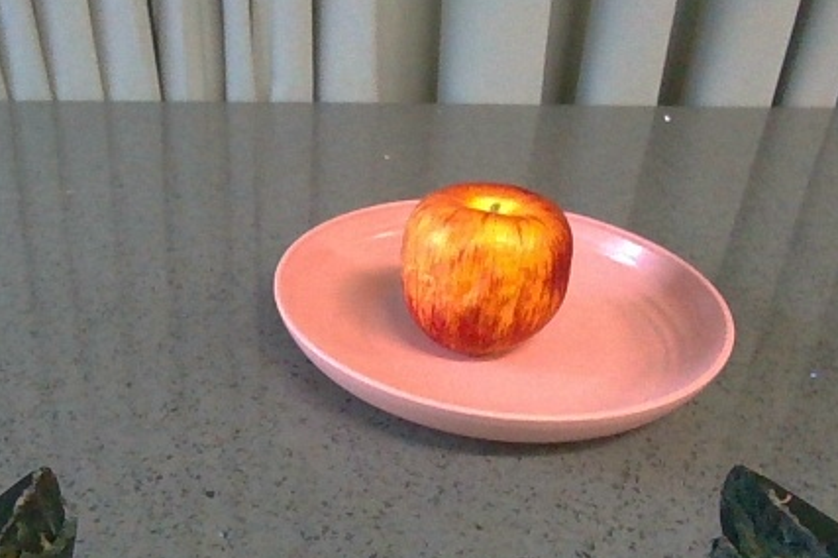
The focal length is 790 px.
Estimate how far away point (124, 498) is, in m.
0.26
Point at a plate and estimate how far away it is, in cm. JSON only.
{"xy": [623, 364], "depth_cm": 32.6}
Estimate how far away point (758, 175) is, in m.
0.56
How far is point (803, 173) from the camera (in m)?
0.57
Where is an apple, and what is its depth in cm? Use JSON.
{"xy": [485, 270], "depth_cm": 29.5}
